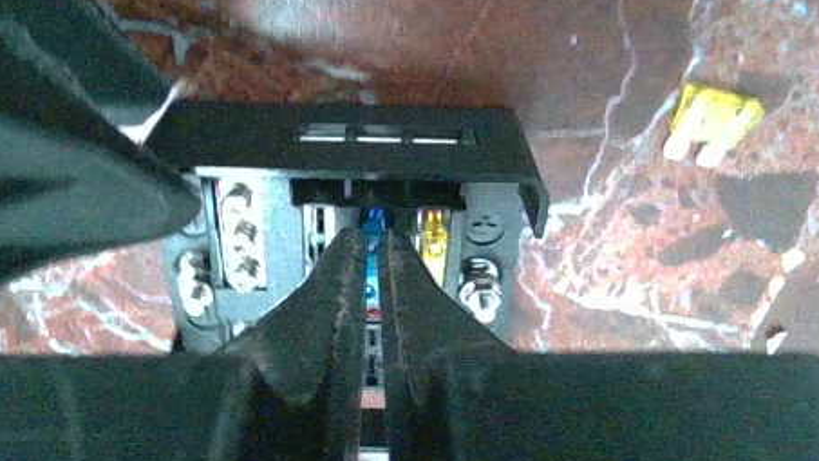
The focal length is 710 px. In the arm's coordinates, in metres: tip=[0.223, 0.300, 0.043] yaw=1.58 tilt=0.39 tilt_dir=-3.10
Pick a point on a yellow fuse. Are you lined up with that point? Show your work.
Yellow fuse: pixel (713, 120)
Spot straight below the gripper: (358, 170)
Gap right in the picture ~ 0.084 m
Gap up in the picture ~ 0.015 m
Picture right, in the arm's axes = (cos(yaw), sin(yaw)) = (cos(1.58), sin(1.58)) = (-0.009, 1.000)
Picture up, in the arm's axes = (-sin(yaw), cos(yaw)) = (-1.000, -0.009)
Move = gap right * picture right + gap up * picture up = 0.084 * (-0.009, 1.000) + 0.015 * (-1.000, -0.009) = (-0.016, 0.084) m
New position = tip + move = (0.223, 0.300) + (-0.016, 0.084) = (0.207, 0.384) m
Distance to move = sqrt((-0.016)**2 + 0.084**2) = 0.086 m
Lined up (within 0.02 m)? 0.086 >= 0.02, so no
